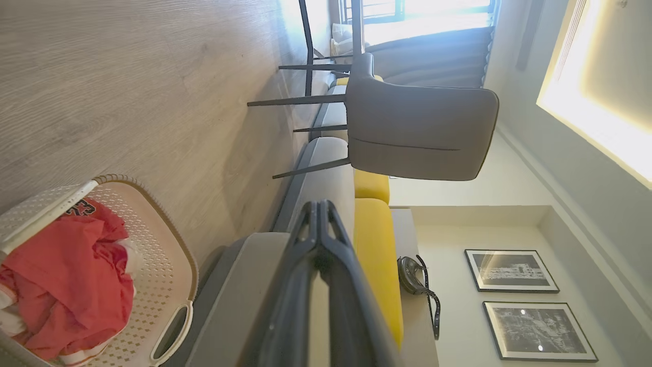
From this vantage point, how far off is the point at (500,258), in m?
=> The point at (500,258) sits 2.54 m from the camera.
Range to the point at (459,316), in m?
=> Along the camera's viewing axis, the point at (459,316) is 2.17 m out.
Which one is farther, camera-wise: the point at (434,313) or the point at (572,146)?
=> Measured from the camera, the farther of the point at (434,313) and the point at (572,146) is the point at (572,146).
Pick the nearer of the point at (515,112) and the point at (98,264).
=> Of the point at (515,112) and the point at (98,264), the lower depth value goes to the point at (98,264).
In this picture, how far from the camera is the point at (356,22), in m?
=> As far as I can tell, the point at (356,22) is 1.28 m from the camera.
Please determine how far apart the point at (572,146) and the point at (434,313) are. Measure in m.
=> The Euclidean distance from the point at (572,146) to the point at (434,313) measures 2.29 m.
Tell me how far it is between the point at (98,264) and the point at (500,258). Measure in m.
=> The Euclidean distance from the point at (98,264) to the point at (500,258) measures 3.16 m.
